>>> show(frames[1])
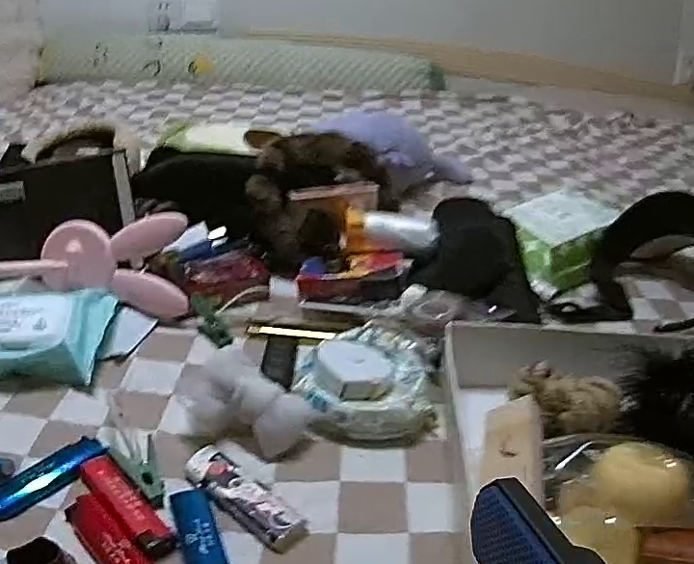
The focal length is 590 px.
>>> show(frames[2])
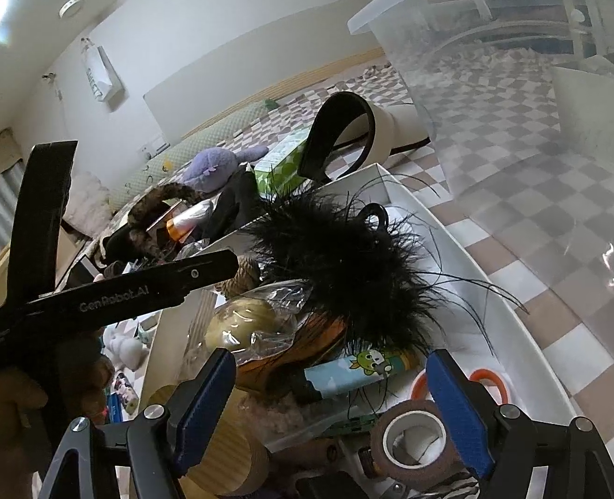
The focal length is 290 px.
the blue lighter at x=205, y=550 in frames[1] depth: 27.1 cm.
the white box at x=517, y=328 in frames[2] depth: 10.8 cm.
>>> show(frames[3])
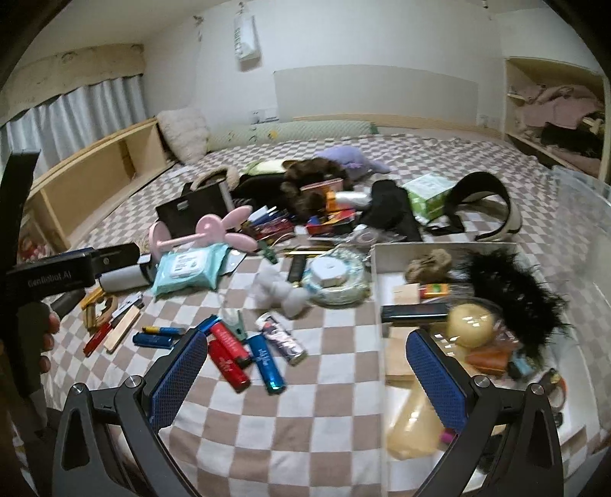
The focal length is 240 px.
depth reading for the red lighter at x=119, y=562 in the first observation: 25.5 cm.
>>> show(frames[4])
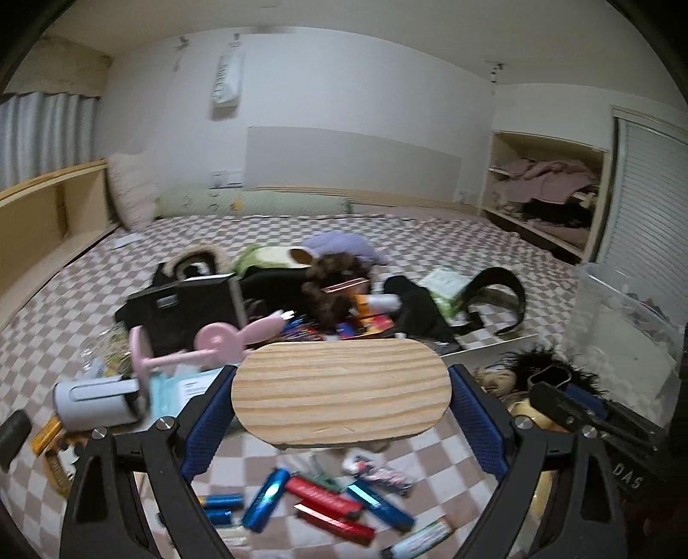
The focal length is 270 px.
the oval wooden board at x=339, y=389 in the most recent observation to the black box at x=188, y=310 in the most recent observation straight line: 34.8 cm.
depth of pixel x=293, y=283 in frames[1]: 53.9 cm.
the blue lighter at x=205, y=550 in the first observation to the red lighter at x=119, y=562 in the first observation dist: 4.4 cm.
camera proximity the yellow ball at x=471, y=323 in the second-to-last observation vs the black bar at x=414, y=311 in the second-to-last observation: The yellow ball.
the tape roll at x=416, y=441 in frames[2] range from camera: 10.5 cm.
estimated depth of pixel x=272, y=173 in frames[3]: 46.4 cm.
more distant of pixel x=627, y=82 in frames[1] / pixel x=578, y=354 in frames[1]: Pixel x=627, y=82 in frames[1].
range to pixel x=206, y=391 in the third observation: 22.8 cm.
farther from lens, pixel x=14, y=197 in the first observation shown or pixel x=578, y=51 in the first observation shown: Pixel x=578, y=51 in the first observation shown.
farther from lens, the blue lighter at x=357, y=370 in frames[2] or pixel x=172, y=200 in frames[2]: Pixel x=172, y=200 in frames[2].
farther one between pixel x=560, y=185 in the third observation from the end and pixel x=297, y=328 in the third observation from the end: Pixel x=297, y=328 in the third observation from the end.
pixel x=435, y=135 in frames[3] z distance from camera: 94.4 cm.
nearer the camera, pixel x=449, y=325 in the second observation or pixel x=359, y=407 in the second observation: Pixel x=359, y=407 in the second observation.
